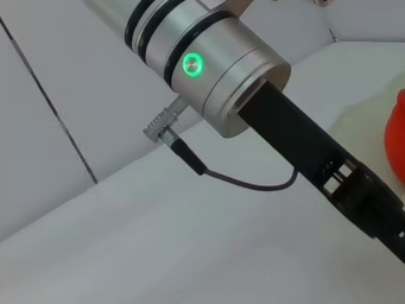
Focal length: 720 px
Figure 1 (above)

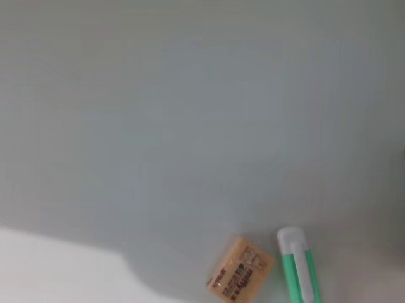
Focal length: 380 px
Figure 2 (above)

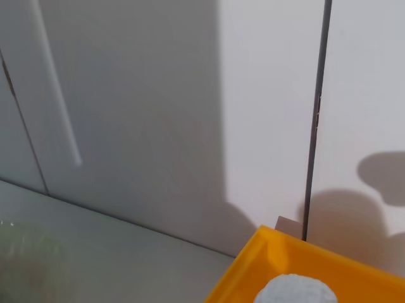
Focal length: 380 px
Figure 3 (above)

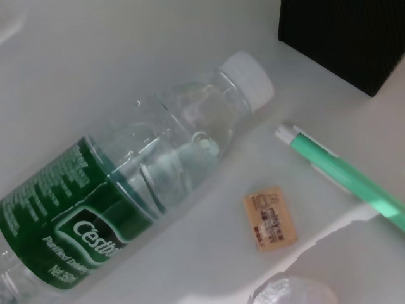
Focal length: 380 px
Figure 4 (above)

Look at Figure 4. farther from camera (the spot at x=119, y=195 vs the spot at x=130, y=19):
spot at x=130, y=19
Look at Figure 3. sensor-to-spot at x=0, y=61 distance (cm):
49.1
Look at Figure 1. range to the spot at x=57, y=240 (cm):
83.0
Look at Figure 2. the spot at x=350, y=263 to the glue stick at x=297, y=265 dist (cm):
3.3
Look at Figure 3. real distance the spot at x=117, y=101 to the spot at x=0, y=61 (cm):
18.4
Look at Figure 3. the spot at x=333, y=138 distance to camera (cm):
33.2
